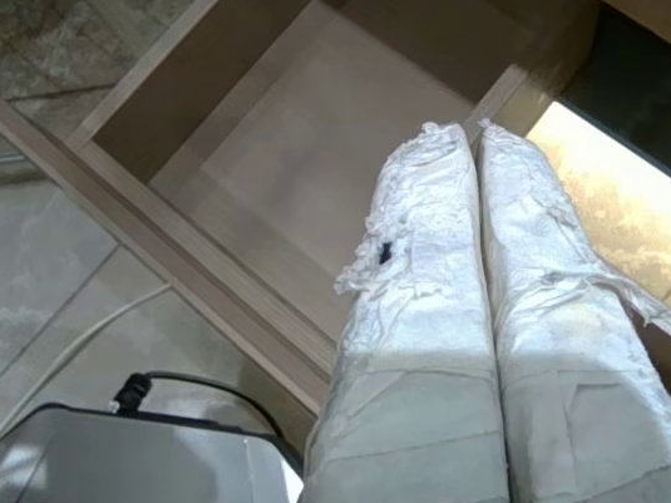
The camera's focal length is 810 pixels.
I'd like the distance from the camera to the spot at <161, 492>. Don't use digits. Seven hundred thirty-two millimetres
distance from the spot at <23, 351> to the spot at <383, 127>? Don't use digits. Five hundred eighty-nine millimetres
The spot at <99, 390> is it farther from camera than the spot at <383, 127>? Yep
Depth to the spot at <114, 205>, please. Don't use digits. Five hundred ninety-three millimetres
What's the 3D distance the spot at <161, 492> to the spot at <74, 236>? Don't use digits. Four hundred eighty-three millimetres
